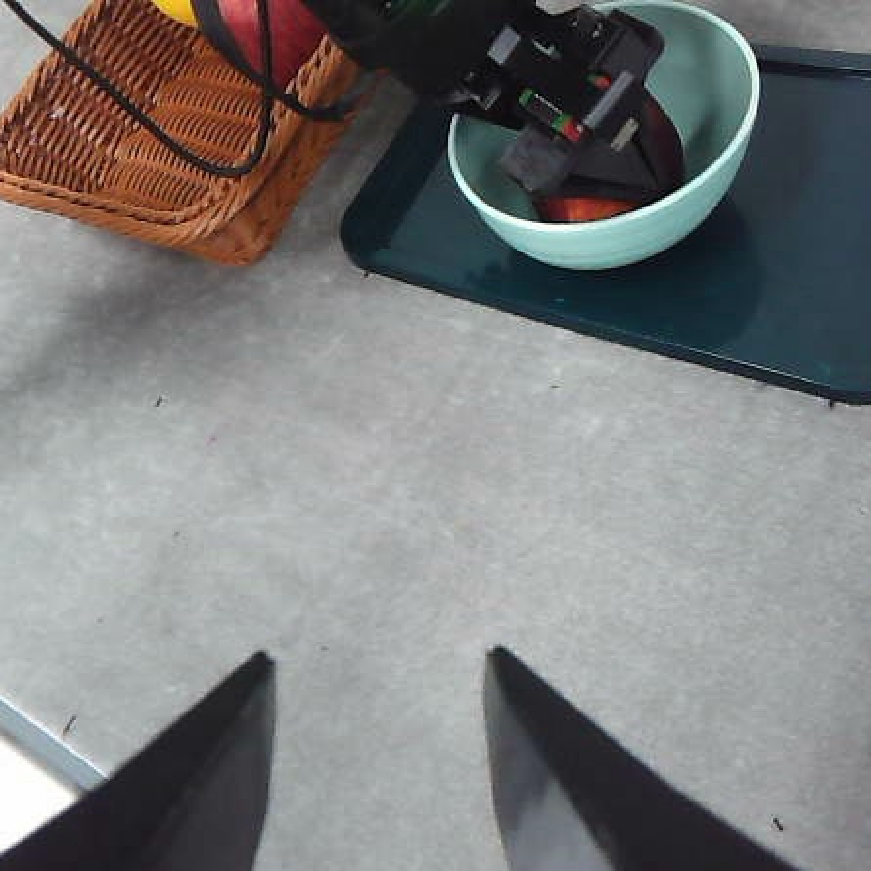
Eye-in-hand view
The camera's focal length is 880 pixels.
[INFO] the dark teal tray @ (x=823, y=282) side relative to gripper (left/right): right
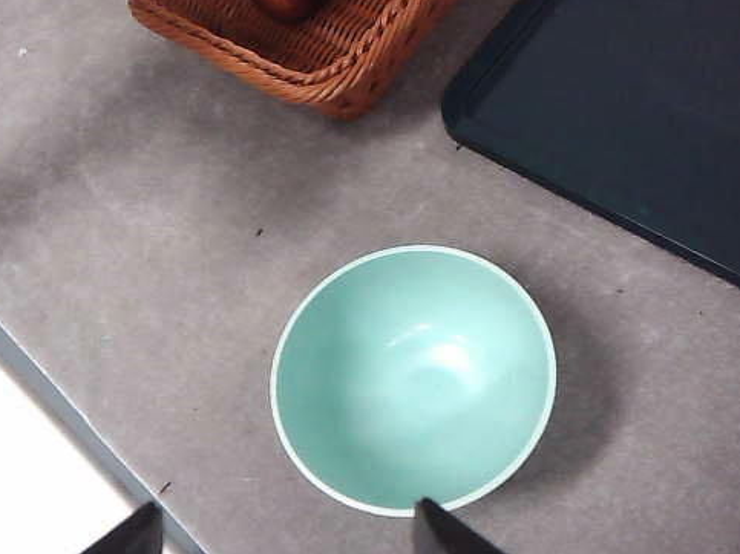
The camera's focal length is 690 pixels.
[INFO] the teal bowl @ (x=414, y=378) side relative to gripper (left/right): right
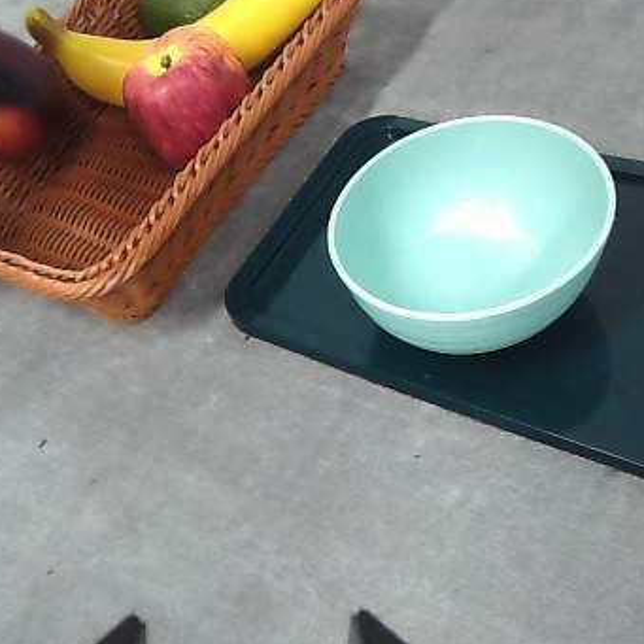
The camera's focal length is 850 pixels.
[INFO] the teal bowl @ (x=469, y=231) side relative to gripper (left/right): right
